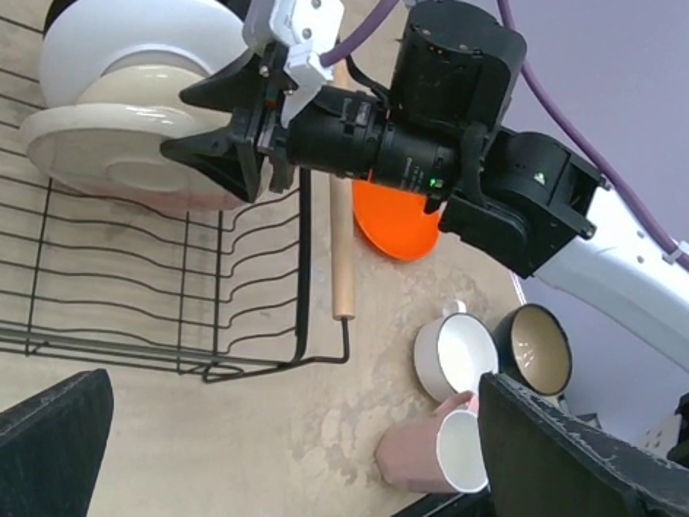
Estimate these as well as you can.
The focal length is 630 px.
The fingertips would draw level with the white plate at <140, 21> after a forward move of 16.2 inches.
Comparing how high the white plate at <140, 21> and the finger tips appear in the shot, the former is higher.
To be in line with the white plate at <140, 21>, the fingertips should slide 5.5 inches to the left.
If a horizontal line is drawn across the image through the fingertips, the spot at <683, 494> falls below it.
